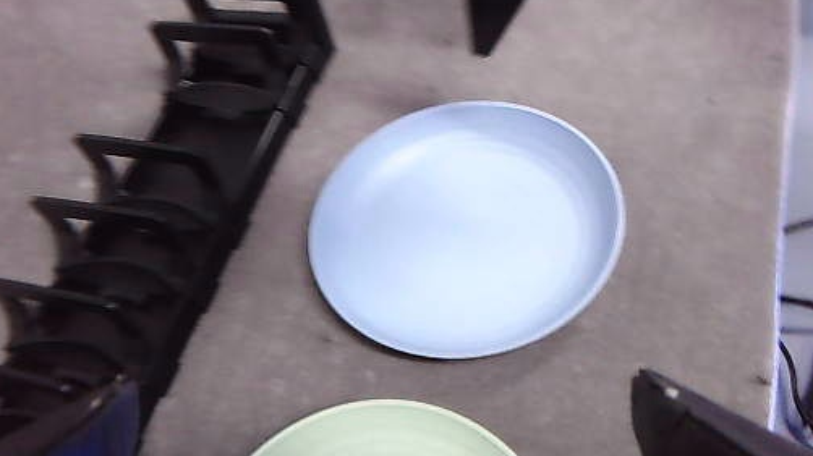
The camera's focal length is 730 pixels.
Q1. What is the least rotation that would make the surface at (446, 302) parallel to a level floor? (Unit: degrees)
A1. 1

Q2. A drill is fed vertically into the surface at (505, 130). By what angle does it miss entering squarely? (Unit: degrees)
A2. 38

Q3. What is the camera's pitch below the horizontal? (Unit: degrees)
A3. 54

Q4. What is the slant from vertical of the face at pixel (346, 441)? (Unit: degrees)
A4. 59

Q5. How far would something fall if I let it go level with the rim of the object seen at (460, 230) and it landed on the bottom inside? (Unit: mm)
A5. 18

